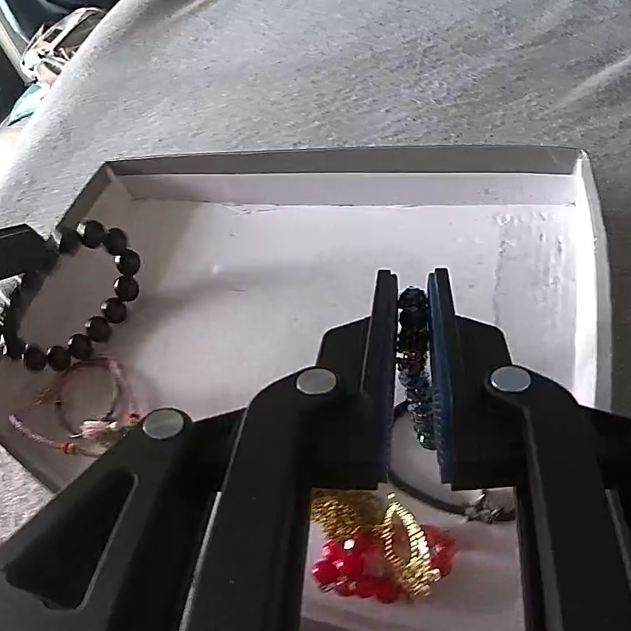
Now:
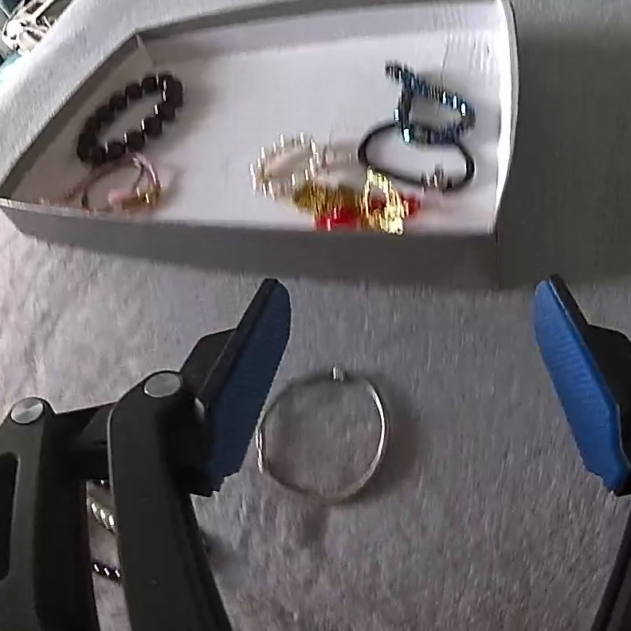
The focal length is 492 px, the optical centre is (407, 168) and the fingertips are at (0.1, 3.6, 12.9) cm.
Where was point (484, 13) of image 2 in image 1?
[555, 186]
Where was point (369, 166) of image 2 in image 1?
[390, 480]
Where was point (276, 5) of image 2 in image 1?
[271, 151]
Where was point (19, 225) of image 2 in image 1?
out of view
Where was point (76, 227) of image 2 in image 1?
[49, 461]
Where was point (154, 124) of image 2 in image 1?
[128, 314]
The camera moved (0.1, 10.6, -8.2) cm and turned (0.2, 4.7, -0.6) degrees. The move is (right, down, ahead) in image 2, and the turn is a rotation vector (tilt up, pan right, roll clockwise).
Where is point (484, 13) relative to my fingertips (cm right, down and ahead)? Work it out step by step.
In image 1: (555, 186)
Lens distortion: small
With the camera's turn undone = (555, 186) rotated by (-0.2, -4.7, 0.6) degrees = (512, 189)
Parallax in y = 189 - 13 = 176 px
Pixels from centre = 189 - 168 = 21 px
Depth = (focal length * move down - pixels from centre * move ahead) / parallax = (492 * 10.6 - 21 * (-8.2)) / 176 = (5215.2 - (-172.2)) / 176 = 5387.4 / 176 = 30.6 cm
Right of the camera ~ 5.0 cm
Down from the camera ~ -10.1 cm
From the fingertips = (right, down, depth) - fingertips = (5.0, -10.1, 30.6) - (0.1, 3.6, 12.9) = (4.9, -13.7, 17.7) cm
Between the fingers? no
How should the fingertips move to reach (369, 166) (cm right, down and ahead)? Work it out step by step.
In image 1: (390, 480)
Lens distortion: too large to triangulate
Depth by eye ~ 23.4 cm
Right of the camera = (x - centre x) * depth / focal length = (369 - 407) * 23.4 / 492 = -1.8 cm
Down from the camera = (y - centre y) * depth / focal length = (166 - 168) * 23.4 / 492 = -0.1 cm
From the fingertips = (right, down, depth) - fingertips = (-1.8, -0.1, 23.4) - (0.1, 3.6, 12.9) = (-1.9, -3.7, 10.5) cm
Between the fingers? no
